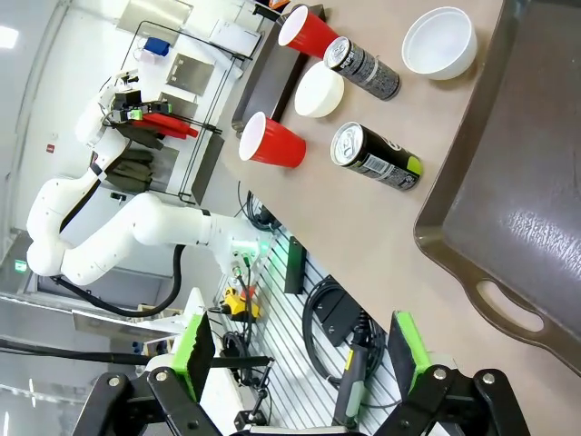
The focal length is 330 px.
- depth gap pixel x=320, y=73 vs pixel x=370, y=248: 0.12 m
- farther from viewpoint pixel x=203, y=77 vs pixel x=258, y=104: pixel x=203, y=77
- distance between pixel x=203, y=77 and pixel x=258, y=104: 2.77 m
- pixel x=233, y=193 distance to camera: 2.90 m
